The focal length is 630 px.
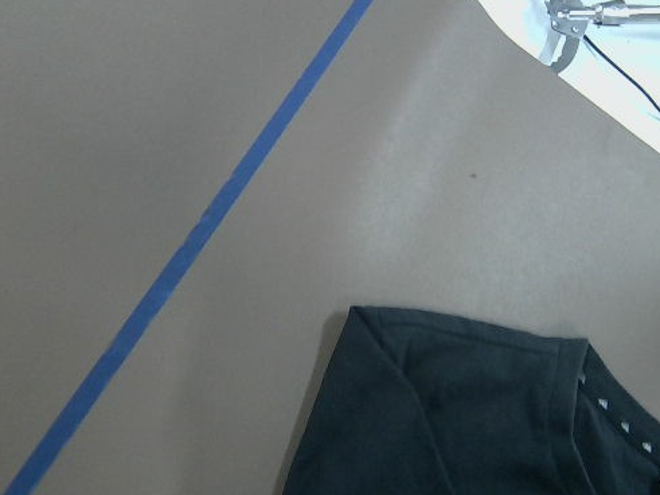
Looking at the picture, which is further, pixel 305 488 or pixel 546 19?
pixel 546 19

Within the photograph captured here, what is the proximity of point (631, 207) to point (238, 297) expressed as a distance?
0.29 m

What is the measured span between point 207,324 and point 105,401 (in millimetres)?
59

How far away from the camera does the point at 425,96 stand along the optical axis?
40.6 cm

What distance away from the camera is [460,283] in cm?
37.6

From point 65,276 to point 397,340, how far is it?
0.17 meters

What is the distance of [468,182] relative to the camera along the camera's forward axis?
0.40m

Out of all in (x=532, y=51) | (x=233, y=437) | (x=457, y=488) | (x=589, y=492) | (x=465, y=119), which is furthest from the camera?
(x=532, y=51)

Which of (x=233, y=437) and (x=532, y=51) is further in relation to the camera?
(x=532, y=51)

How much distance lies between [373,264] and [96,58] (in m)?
0.19

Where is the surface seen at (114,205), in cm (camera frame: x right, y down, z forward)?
(-10.9, -2.1, 32.3)

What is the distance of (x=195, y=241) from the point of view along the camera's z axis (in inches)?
13.02

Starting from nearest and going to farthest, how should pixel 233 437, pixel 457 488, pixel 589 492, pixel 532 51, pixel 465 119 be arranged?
1. pixel 233 437
2. pixel 457 488
3. pixel 589 492
4. pixel 465 119
5. pixel 532 51

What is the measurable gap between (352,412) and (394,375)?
32 millimetres

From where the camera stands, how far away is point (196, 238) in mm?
331

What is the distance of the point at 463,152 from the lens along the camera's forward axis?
403mm

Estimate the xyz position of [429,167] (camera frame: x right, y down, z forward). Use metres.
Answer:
(0.062, -0.050, 0.392)

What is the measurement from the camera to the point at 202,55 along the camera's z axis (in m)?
0.36

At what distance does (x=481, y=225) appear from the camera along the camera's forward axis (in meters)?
0.39

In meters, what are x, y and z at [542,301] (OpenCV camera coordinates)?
(0.135, 0.035, 0.391)

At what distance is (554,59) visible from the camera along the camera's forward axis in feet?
1.93

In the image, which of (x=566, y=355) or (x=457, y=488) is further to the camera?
(x=566, y=355)

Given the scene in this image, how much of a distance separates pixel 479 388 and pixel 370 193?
5.15 inches
